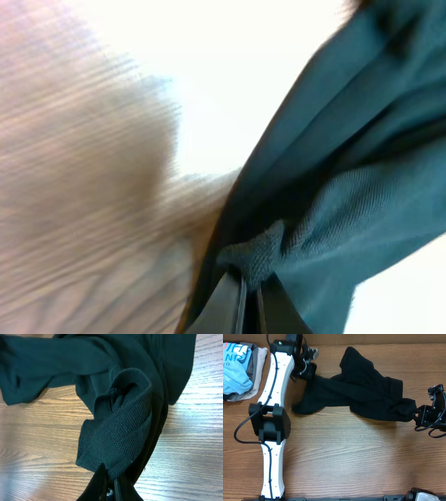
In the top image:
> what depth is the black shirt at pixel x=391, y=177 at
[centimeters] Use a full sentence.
The estimated depth of the black shirt at pixel x=391, y=177 from the camera is 17.1 centimetres.
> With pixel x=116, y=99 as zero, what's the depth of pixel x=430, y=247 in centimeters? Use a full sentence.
Behind pixel x=116, y=99, at a greater camera distance, sits pixel x=430, y=247, by 4.1 centimetres.
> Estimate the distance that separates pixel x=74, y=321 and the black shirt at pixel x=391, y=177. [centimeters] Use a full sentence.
Pixel x=74, y=321 and the black shirt at pixel x=391, y=177 sit about 20.4 centimetres from each other.
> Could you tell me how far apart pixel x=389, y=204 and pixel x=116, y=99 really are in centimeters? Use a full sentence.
The actual distance between pixel x=389, y=204 and pixel x=116, y=99 is close to 16.8 centimetres.
